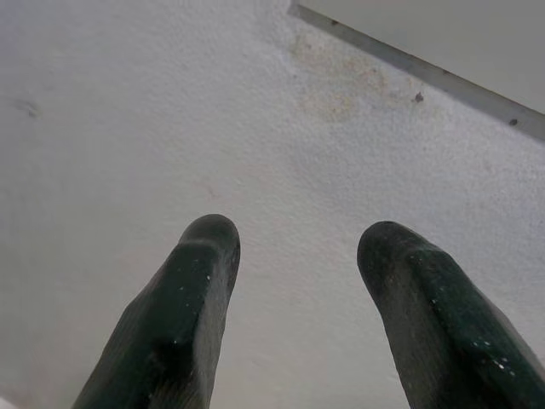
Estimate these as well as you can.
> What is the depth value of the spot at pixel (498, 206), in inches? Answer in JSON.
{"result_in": 8.0}
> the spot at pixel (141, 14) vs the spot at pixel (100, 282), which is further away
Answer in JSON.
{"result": "spot at pixel (100, 282)"}
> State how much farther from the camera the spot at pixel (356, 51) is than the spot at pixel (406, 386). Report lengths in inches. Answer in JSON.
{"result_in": 4.6}
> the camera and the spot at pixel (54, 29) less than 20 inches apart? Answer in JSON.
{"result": true}
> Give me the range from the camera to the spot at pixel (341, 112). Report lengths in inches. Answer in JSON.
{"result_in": 8.3}
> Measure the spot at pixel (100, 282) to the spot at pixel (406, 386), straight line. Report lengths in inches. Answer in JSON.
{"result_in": 14.0}
